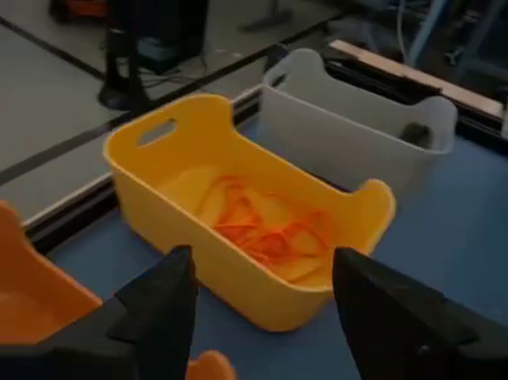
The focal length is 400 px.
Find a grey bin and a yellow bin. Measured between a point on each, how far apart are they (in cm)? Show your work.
Grey bin: at (357, 127), depth ≈ 37.3 cm
Yellow bin: at (247, 233), depth ≈ 34.2 cm
Offset across the image ≈ 14.3 cm
Depth offset = 37.3 - 34.2 = 3.1 cm
Straight-line distance = √(offset across the image² + depth offset²) = √(14.3² + 3.1²) = 14.6 cm
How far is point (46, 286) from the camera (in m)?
0.258
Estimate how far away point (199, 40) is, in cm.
247.5
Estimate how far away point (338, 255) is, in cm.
10.3
